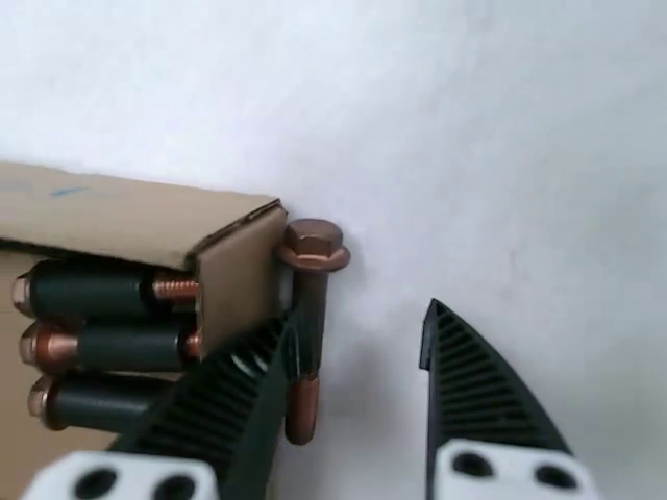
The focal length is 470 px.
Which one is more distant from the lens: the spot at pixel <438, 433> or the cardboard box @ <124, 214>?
The cardboard box @ <124, 214>
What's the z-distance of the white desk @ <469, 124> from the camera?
About 12.9 cm
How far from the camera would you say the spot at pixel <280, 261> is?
About 14.4 cm
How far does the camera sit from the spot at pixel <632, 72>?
About 11.9 cm
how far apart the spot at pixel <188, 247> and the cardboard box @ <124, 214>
About 3.1 cm
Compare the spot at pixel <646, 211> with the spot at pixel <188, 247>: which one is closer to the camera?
The spot at pixel <188, 247>
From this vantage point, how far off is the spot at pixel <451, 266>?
About 14.0 cm
